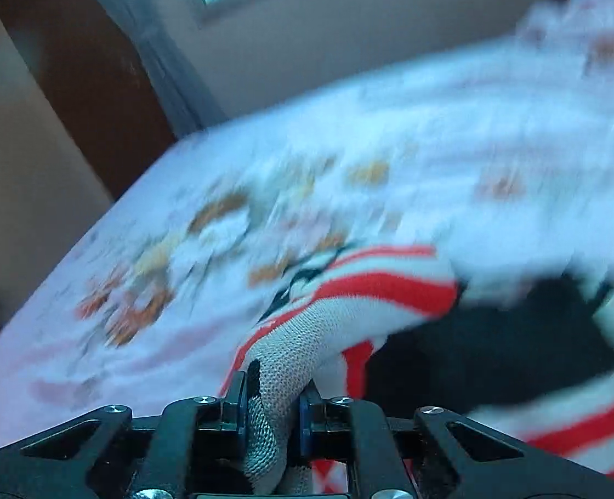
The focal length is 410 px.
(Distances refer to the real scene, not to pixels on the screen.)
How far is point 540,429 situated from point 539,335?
0.216 ft

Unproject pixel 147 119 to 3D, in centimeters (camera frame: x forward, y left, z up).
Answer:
(205.2, 85.9, 72.7)

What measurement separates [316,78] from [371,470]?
6.043 feet

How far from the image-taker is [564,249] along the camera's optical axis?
0.285m

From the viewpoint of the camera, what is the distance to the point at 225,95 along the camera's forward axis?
6.199ft

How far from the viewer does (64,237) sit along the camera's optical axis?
2.248 metres

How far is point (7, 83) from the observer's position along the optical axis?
192.1 centimetres

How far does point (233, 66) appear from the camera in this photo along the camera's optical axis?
5.880 feet

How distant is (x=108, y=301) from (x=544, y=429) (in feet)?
1.946

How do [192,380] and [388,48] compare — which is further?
[388,48]

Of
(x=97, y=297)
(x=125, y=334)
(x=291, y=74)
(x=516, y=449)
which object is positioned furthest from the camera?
(x=291, y=74)

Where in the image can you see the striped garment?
(382, 288)

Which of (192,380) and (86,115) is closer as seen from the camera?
(192,380)

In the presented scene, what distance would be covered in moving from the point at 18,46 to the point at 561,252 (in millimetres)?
2917

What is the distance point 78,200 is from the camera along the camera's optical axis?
2.367 m

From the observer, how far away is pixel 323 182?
0.574 metres

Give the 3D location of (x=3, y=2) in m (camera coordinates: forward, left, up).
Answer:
(1.708, 1.867, 1.654)

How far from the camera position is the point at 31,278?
1.976m
